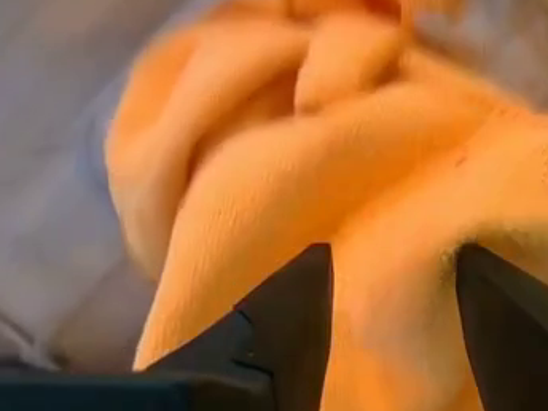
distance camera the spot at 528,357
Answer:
~6.9 cm
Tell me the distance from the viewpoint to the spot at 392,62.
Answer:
~14.5 cm
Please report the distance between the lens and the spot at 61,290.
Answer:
~25.4 cm
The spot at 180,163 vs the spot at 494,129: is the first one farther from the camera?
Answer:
Yes
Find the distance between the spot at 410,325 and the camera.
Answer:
~12.0 cm
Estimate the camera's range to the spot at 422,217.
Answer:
~11.8 cm
